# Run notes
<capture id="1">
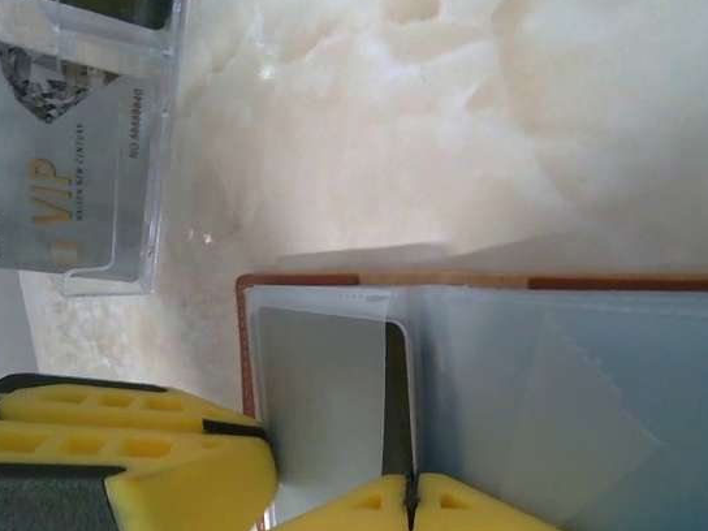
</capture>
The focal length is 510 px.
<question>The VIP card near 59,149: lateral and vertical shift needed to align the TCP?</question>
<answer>4.7 inches left, then 1.8 inches up</answer>
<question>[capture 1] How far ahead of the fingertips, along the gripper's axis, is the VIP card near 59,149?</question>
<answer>4.3 inches</answer>
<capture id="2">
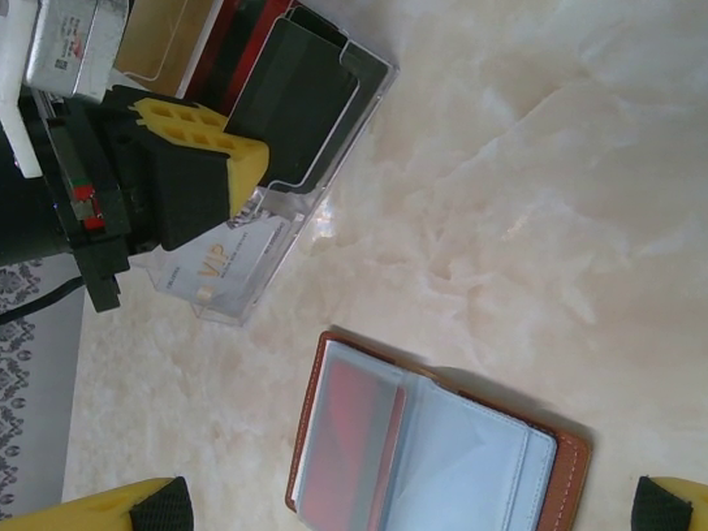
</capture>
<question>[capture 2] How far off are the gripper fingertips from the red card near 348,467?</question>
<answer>6.5 inches</answer>
